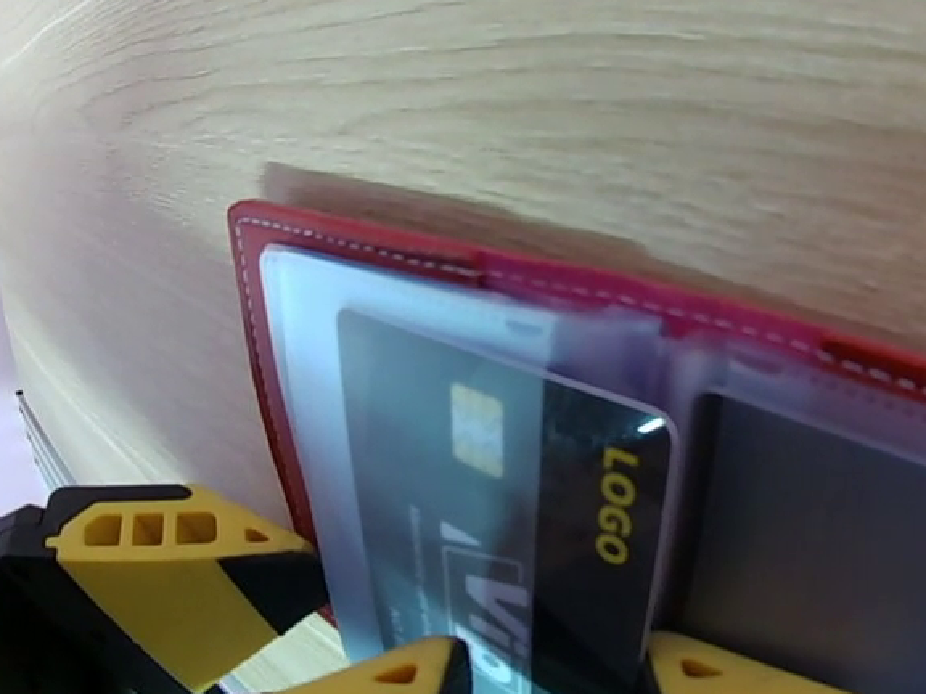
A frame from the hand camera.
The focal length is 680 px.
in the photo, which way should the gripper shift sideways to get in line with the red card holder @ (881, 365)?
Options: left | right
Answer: right
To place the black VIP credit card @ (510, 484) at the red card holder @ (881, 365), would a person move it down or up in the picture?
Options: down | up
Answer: up
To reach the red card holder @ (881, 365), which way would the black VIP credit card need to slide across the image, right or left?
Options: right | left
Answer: right
